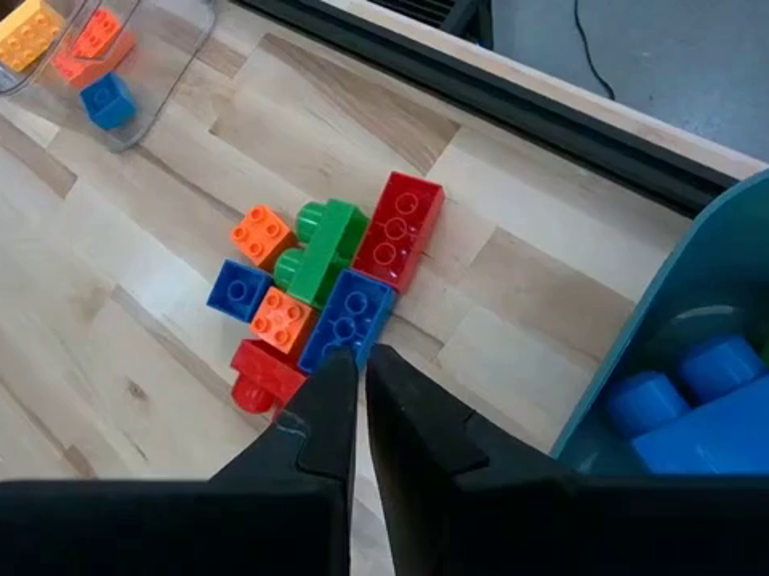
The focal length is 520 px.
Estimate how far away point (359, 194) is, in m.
0.338
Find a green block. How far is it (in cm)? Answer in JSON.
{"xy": [334, 223], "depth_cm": 30.4}
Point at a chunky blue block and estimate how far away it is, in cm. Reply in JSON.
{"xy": [109, 104], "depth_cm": 39.8}
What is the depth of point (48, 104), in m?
0.456
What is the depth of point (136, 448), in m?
0.353
